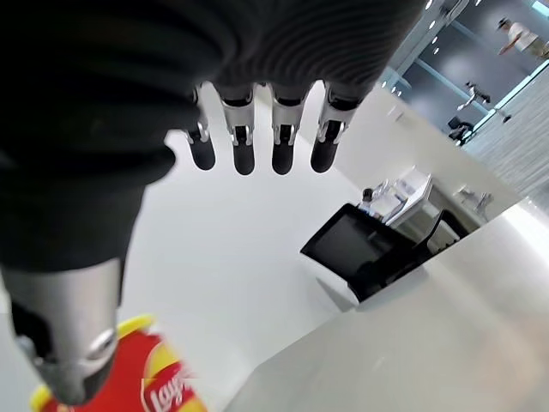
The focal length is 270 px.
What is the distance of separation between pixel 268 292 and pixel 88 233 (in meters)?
0.970

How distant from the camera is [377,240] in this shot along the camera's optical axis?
109.9cm

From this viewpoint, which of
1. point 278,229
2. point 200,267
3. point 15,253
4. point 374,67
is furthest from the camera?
point 278,229

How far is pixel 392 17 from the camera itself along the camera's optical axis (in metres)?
0.067

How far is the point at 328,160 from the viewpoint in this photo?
0.573ft

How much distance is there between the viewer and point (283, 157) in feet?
0.636

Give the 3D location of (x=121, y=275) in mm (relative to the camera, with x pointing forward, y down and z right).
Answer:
(67, 14, -35)

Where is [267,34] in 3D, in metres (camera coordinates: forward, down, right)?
(0.067, -0.045, 0.001)

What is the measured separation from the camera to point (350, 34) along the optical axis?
69mm

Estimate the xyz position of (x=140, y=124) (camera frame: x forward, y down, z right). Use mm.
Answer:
(53, -18, -24)

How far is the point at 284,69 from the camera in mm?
78

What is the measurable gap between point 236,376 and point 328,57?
818 mm

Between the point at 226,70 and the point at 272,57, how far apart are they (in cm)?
1.4

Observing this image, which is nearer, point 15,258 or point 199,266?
point 15,258

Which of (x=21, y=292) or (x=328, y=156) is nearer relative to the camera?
(x=21, y=292)

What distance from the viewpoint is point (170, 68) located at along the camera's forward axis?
5.2 cm

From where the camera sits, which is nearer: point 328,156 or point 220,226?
point 328,156

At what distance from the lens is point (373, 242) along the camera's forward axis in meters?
1.107

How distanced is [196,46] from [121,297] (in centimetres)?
6.0

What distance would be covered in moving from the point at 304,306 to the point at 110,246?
3.507 ft

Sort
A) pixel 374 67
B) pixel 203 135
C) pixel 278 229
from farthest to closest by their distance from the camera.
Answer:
1. pixel 278 229
2. pixel 203 135
3. pixel 374 67

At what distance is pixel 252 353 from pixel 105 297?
2.740 ft

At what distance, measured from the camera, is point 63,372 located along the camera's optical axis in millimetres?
62
